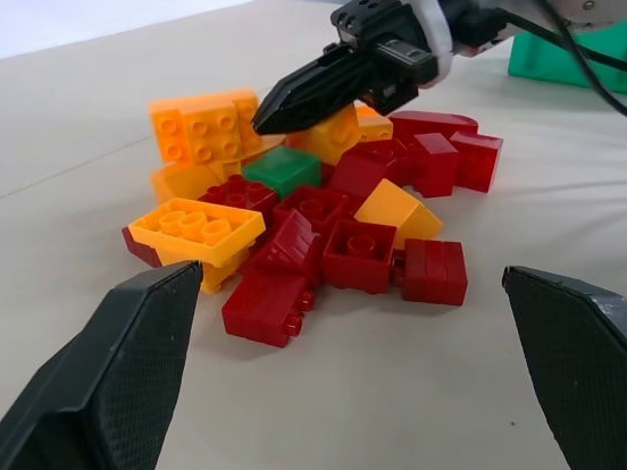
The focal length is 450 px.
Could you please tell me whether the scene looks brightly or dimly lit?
Brightly lit
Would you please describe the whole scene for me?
A pile of red, yellow-orange and green toy bricks sits on a pale tabletop. Dark gripper fingers show at the lower left and right edges, and another dark robotic gripper with a cable reaches into the pile from the top. Part of a green object is visible at the upper right.
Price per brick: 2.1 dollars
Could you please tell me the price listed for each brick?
The listed price is 2.1 dollars per brick.
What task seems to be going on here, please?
Picking up toy bricks
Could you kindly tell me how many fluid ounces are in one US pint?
There are 16 US fluid ounces in one US pint.
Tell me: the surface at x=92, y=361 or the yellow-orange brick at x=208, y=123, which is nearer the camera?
surface at x=92, y=361
